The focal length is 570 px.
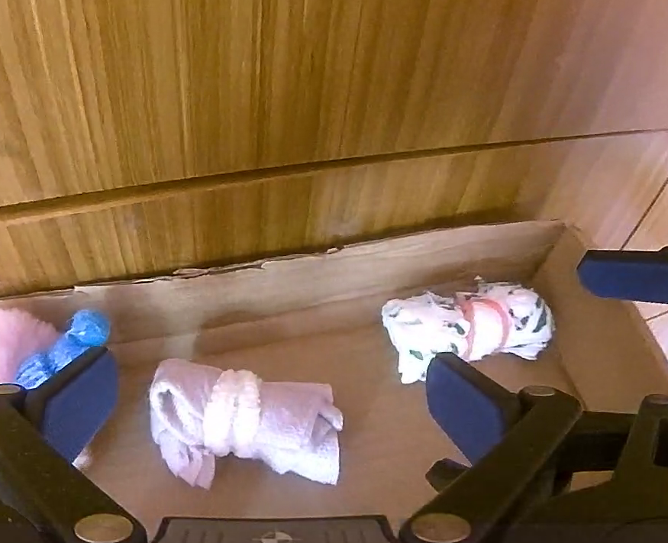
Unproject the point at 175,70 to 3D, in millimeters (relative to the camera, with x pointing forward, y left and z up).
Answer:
(152, 45, 57)

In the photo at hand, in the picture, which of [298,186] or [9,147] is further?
[298,186]

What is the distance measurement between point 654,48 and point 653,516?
0.225 m

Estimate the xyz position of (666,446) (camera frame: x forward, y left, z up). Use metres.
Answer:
(0.082, -0.056, -0.030)

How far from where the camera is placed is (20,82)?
134 mm

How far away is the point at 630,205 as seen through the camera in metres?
0.313

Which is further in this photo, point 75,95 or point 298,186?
point 298,186

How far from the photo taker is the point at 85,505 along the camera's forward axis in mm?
63

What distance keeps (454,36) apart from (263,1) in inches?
2.67

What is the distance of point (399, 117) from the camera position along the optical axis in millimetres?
198

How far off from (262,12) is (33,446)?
12.5 cm

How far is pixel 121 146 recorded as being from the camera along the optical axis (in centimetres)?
16.5

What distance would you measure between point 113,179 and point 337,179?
0.259ft

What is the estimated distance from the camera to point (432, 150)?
21.8 centimetres

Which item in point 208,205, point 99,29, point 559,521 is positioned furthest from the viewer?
point 208,205

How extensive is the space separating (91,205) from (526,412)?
147 mm

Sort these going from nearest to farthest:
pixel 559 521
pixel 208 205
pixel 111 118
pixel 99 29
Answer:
pixel 559 521 < pixel 99 29 < pixel 111 118 < pixel 208 205

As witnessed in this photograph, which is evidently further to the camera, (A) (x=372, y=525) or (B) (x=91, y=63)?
(B) (x=91, y=63)

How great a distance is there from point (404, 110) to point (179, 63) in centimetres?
8.2

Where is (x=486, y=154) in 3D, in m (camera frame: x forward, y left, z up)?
(0.228, -0.063, 0.047)

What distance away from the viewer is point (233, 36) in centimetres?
15.0

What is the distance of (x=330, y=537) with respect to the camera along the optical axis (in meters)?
0.061

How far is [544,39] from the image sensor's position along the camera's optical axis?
0.191m
